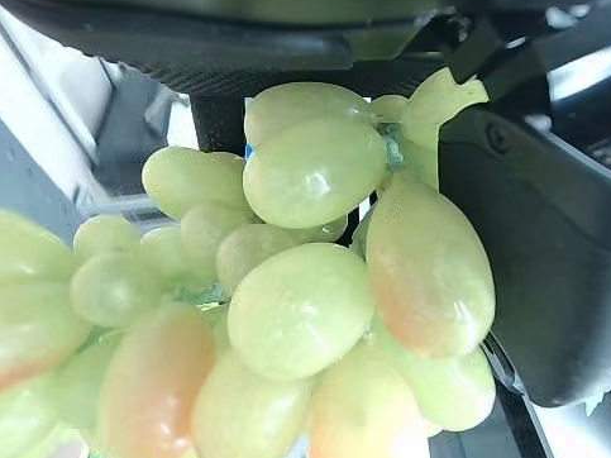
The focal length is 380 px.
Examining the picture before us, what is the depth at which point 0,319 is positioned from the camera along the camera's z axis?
0.080 m

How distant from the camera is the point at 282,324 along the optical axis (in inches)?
2.64

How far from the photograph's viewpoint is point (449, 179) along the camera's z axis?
0.250 ft

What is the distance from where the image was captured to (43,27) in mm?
56

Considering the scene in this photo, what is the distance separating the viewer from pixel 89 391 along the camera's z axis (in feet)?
0.274

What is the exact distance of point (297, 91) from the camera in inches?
3.36

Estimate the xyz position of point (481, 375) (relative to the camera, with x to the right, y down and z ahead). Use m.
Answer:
(0.037, 0.031, 0.083)

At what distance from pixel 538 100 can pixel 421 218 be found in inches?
1.07

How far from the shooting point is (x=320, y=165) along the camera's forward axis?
3.09 inches

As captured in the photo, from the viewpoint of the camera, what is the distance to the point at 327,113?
8.7 centimetres

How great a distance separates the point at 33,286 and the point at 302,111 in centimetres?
7.3

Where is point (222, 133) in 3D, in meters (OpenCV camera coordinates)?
(-0.030, -0.035, 0.139)

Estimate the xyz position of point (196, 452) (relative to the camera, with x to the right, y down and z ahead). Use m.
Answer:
(-0.022, 0.045, 0.079)

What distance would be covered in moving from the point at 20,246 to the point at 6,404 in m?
0.036

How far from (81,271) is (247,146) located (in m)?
0.076

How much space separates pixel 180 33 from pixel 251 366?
2.20 inches

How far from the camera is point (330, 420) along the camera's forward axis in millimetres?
68
